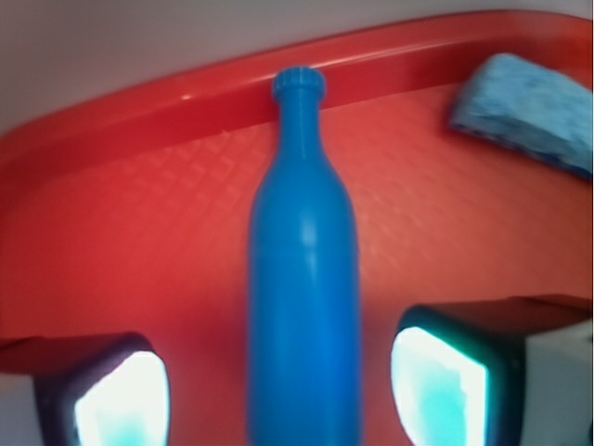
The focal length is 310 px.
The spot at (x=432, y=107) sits 11 cm from the camera.
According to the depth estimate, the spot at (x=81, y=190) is 13 cm from the camera.
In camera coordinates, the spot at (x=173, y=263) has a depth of 12 cm.
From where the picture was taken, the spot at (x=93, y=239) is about 12 cm away.
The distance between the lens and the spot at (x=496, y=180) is 11 cm.
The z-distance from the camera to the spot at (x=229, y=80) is 11 cm.
